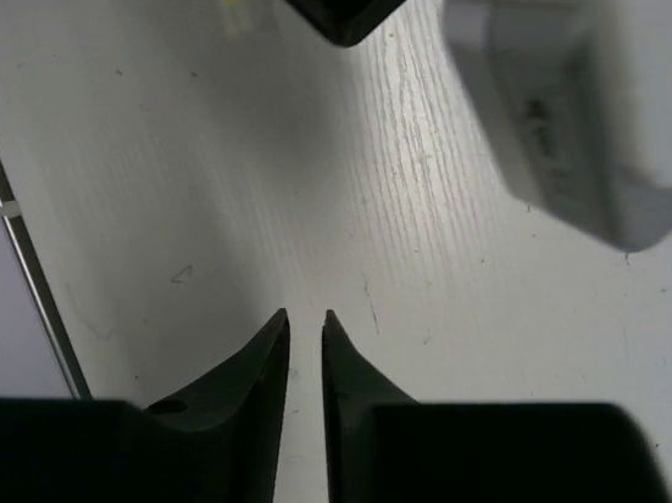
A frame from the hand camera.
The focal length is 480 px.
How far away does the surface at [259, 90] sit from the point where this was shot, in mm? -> ~228 mm
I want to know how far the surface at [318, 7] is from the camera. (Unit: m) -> ~0.082 m
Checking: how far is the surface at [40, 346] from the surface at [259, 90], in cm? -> ~17.1 cm
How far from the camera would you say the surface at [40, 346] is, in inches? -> ~9.4 in
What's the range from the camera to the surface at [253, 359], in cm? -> ~10.0 cm
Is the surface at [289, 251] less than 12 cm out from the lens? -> No
